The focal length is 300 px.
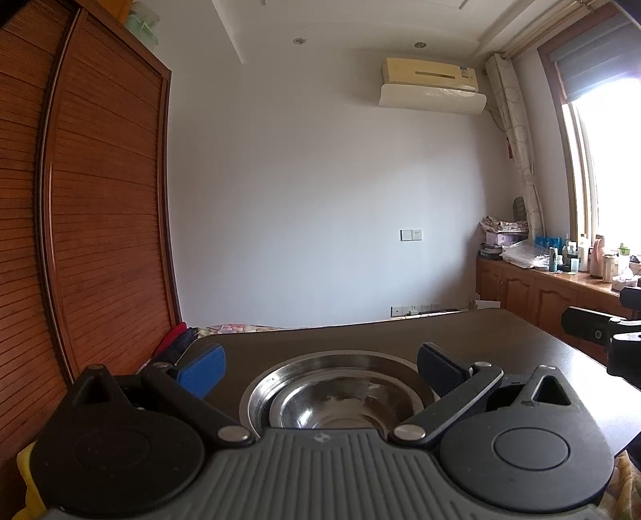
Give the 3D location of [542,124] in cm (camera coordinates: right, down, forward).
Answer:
(156.6, -109.3, 147.8)

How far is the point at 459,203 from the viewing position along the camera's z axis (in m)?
2.110

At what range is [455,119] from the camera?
198.4 cm

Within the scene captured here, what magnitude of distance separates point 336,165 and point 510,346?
75.27 inches

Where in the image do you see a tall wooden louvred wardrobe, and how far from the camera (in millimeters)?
(79, 240), 649 millimeters

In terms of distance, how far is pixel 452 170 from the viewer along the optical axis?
2.065 m

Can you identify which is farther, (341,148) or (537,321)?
(341,148)

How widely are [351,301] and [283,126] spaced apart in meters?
1.430

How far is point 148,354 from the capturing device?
1010 millimetres

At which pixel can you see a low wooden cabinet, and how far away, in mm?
[540,287], 1409 mm

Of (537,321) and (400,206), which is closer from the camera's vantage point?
(537,321)

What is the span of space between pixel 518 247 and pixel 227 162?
222.2 centimetres

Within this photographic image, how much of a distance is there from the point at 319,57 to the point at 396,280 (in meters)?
1.900

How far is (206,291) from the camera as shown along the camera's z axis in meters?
2.224

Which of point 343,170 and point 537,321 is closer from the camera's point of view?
point 537,321

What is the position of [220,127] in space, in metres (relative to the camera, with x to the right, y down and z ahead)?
(-0.803, -1.165, 1.994)

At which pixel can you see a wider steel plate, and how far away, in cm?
[256, 394], 23.8 cm

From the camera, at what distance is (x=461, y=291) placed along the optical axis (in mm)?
2233

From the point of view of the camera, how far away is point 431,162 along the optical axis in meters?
2.057

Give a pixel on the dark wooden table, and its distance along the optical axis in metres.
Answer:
(500,340), 0.436 metres

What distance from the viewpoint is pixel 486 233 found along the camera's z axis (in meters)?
2.071

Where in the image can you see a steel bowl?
(332, 396)
